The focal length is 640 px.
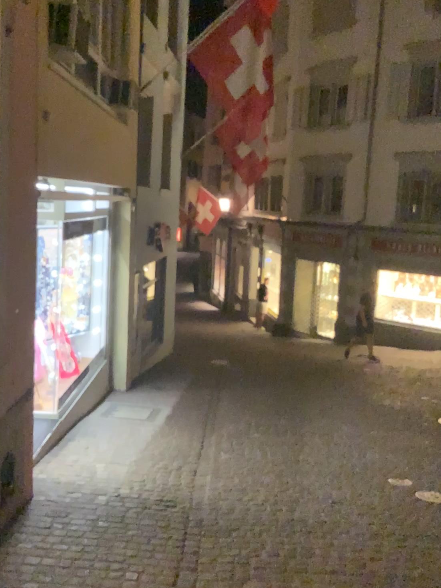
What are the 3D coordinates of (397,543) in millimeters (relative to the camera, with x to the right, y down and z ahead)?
(1124, 1584, 4183)

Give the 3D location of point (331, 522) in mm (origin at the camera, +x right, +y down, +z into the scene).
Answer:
(754, 1553, 4463)

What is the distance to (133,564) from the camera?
12.3ft

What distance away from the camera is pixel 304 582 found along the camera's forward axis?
3622 millimetres

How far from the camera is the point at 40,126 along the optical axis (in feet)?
14.7

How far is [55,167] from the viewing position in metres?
4.84

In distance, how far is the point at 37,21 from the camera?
13.5 feet

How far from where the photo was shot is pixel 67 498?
466cm

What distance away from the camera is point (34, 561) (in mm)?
3661

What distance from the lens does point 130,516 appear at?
442cm

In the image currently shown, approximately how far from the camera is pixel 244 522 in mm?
4426
